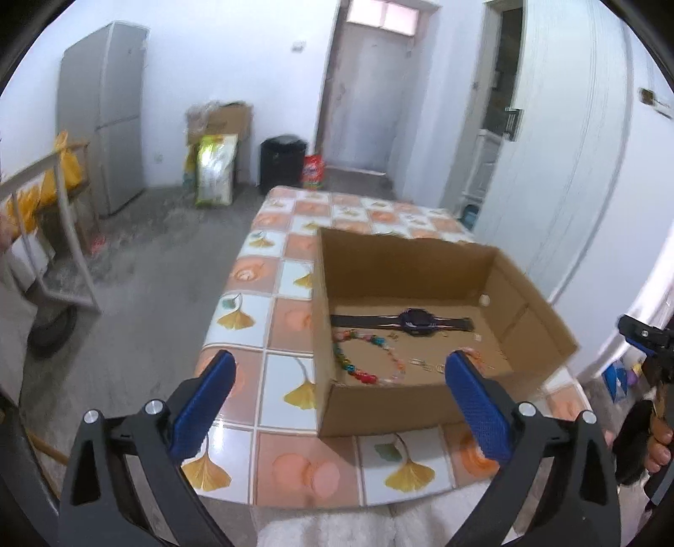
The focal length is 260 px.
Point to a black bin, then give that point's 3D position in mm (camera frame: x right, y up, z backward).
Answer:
[282,164], at (-404, 860, -1699)

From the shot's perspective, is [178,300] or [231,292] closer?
[231,292]

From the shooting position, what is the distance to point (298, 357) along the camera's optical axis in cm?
29.2

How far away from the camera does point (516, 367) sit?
12.52 inches

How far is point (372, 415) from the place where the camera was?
0.196 m

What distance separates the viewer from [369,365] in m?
0.308

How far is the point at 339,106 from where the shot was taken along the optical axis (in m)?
2.490

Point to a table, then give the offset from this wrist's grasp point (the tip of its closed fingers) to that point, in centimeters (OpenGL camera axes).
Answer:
(295, 462), offset (-3.9, -13.1, -6.6)

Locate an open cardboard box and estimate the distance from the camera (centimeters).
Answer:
(404, 261), 38.0 centimeters

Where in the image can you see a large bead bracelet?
[357,372]

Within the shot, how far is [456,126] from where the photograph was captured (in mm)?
1509

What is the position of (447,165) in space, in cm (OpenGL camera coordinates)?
(81.8, 88.8, -167.6)

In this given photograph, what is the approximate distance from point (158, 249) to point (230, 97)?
135.8 cm

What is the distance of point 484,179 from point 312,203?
1744 mm

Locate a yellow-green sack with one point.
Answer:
(215, 168)

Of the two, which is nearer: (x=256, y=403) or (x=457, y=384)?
(x=457, y=384)

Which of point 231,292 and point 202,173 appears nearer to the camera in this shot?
point 231,292

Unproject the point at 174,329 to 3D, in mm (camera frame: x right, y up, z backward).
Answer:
(-621, -173, -835)

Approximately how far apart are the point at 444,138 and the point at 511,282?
71.52 inches

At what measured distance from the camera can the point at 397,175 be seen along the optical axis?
2406 mm

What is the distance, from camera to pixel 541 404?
27.6 centimetres

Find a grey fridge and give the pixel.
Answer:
(105, 118)

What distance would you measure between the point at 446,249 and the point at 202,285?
101.6cm
